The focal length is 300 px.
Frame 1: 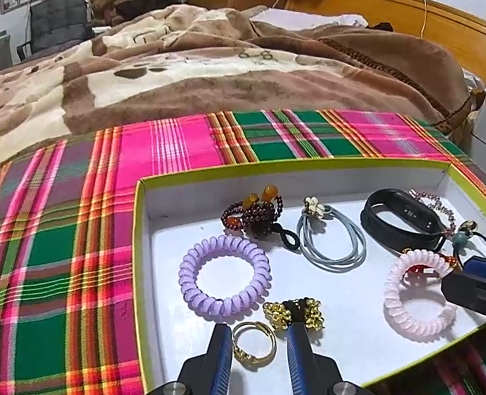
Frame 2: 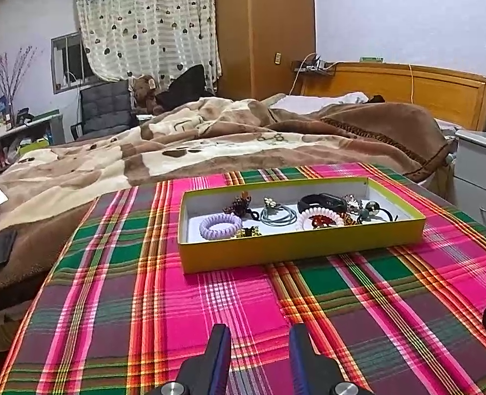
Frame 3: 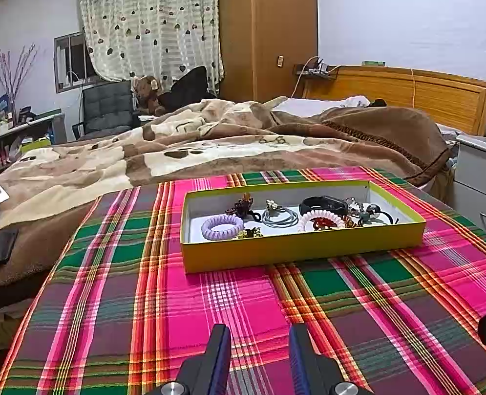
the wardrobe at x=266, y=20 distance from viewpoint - 1962 mm
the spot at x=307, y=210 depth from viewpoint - 382 mm
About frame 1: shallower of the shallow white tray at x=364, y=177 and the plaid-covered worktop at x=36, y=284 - the plaid-covered worktop
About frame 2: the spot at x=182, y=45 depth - 2538 mm
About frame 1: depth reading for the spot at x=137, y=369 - 122 mm
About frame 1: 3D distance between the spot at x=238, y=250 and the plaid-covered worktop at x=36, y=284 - 135 mm
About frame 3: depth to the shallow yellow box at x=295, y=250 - 291 mm
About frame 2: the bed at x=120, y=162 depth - 894 mm
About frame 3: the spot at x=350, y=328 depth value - 206 mm
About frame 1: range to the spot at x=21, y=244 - 180 mm
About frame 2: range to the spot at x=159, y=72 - 2544 mm
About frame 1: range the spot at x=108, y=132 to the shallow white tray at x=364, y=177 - 268 mm
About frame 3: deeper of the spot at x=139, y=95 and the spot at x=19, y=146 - the spot at x=139, y=95
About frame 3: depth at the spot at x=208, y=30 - 2516 mm
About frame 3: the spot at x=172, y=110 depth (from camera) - 2375 mm
